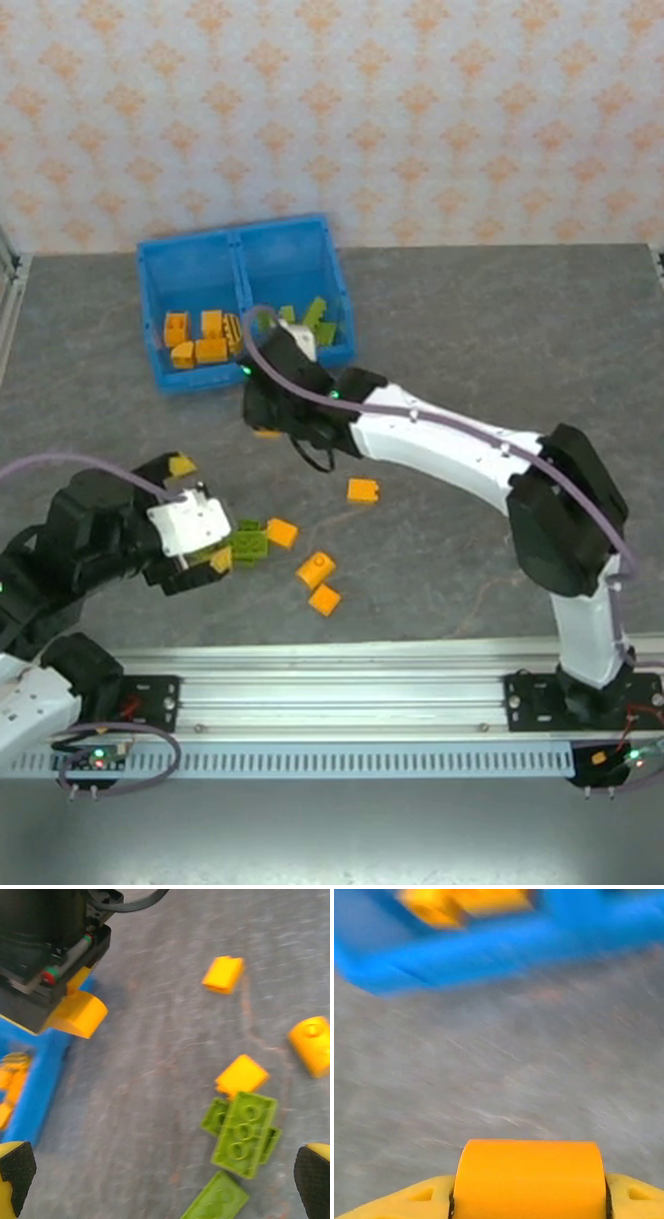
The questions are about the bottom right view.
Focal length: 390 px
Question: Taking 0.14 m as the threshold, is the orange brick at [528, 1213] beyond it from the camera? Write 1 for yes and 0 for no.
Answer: 0

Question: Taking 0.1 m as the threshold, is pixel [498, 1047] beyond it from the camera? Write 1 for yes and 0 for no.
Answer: 1

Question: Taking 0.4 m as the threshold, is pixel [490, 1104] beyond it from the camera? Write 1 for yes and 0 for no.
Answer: 0

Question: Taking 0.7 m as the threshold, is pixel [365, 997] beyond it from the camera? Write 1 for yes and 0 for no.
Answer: 0

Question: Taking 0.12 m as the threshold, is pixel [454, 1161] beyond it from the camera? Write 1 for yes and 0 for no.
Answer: 1

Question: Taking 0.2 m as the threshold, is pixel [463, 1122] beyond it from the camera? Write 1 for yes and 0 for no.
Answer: 1

